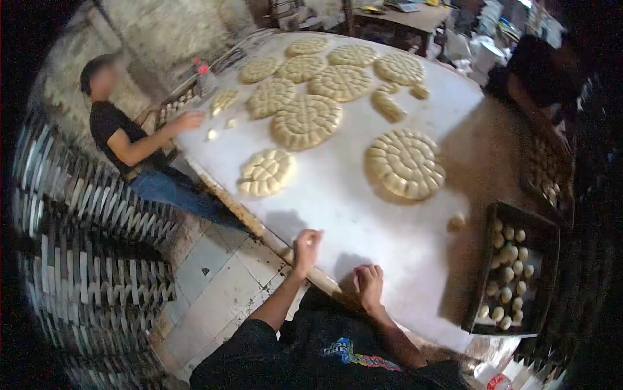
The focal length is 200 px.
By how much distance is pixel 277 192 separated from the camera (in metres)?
0.648

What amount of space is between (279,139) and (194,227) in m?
1.624

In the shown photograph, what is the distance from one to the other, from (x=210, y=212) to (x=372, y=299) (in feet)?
5.665

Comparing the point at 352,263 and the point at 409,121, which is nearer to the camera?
the point at 352,263

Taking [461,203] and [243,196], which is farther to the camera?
[243,196]

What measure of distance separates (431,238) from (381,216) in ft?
0.541

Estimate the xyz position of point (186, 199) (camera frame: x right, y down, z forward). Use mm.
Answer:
(-1315, -5, 1708)

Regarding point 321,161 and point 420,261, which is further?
point 321,161

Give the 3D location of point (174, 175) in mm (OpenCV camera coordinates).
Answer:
(-1391, -240, 1580)

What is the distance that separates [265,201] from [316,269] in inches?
11.12

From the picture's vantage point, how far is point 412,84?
2.323ft

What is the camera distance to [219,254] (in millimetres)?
1620

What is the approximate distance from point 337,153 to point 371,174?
0.430ft

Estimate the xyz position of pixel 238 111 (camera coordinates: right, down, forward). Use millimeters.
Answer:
(-377, -425, 845)

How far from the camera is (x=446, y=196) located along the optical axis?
0.511 meters

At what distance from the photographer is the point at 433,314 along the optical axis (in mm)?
435

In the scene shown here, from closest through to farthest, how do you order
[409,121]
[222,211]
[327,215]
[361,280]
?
[361,280]
[327,215]
[409,121]
[222,211]

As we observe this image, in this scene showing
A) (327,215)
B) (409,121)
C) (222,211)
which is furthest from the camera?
(222,211)

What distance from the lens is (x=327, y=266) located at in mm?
579

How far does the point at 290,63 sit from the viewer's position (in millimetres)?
895

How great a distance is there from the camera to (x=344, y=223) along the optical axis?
0.585 m

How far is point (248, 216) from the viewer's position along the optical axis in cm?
64.2

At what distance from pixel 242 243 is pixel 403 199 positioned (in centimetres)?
142.5
